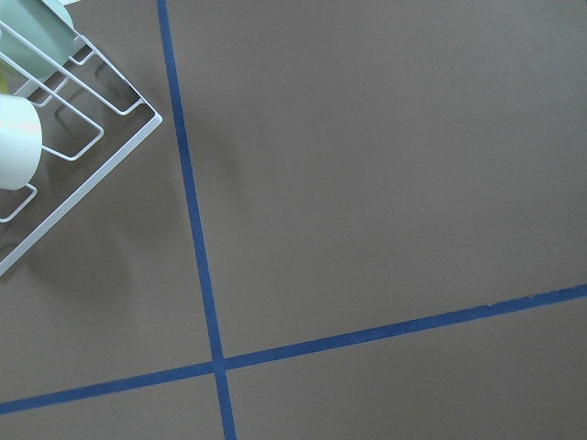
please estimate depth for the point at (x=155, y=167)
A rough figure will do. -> 16 inches.
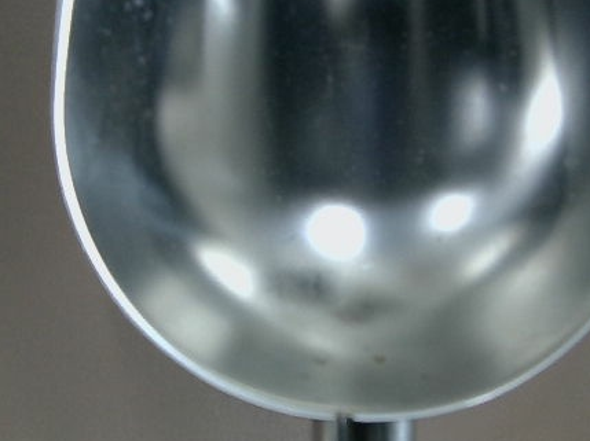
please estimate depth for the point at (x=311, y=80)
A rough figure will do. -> 5 inches.
